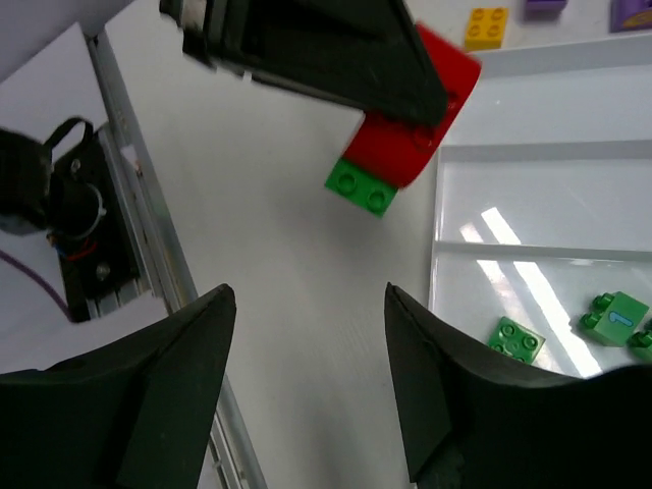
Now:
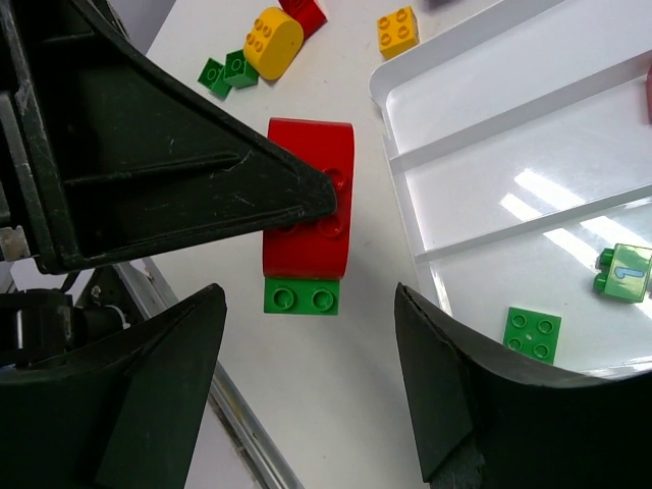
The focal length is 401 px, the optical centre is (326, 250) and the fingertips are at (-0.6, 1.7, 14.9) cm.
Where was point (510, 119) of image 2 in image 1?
[559, 151]
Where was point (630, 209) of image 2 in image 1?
[636, 266]
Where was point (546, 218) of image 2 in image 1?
[562, 249]
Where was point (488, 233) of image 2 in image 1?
[506, 244]
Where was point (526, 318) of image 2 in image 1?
[515, 329]
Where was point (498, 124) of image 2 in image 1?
[547, 152]
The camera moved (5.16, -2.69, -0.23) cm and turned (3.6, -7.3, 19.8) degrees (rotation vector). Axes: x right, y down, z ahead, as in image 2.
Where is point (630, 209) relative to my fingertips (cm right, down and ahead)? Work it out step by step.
Match in image 1: (636, 266)
Lens distortion: small
With the camera's turn undone = (636, 266) rotated by (-3.6, 7.3, -19.8) degrees = (714, 167)
Parallax in x = 714 − 630 = 84 px
Pixels from centre = 714 − 326 = 388 px
Depth = (focal length × move right − pixels from centre × move ahead) ÷ parallax = (401 × 5.16 − 388 × (-0.23)) ÷ 84 = (2069.16 − (-89.24)) ÷ 84 = 2158.4 ÷ 84 = 25.7 cm
Right of the camera ≈ 19.8 cm
Down from the camera ≈ -2.7 cm
From the fingertips = (right, down, depth) − fingertips = (19.8, -2.7, 25.7) − (-0.6, 1.7, 14.9) = (20.4, -4.4, 10.8) cm
Between the fingers? no
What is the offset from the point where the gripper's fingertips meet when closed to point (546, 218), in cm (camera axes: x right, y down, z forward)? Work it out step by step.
Match in image 1: (562, 249)
Lens distortion: small
With the camera's turn undone = (562, 249) rotated by (-3.6, 7.3, -19.8) degrees = (623, 179)
Parallax in x = 623 − 546 = 77 px
Pixels from centre = 623 − 326 = 297 px
Depth = (focal length × move right − pixels from centre × move ahead) ÷ parallax = (401 × 5.16 − 297 × (-0.23)) ÷ 77 = (2069.16 − (-68.31)) ÷ 77 = 2137.47 ÷ 77 = 27.8 cm
Right of the camera ≈ 15.5 cm
Down from the camera ≈ -2.2 cm
From the fingertips = (right, down, depth) − fingertips = (15.5, -2.2, 27.8) − (-0.6, 1.7, 14.9) = (16.1, -3.9, 12.9) cm
Between the fingers? no
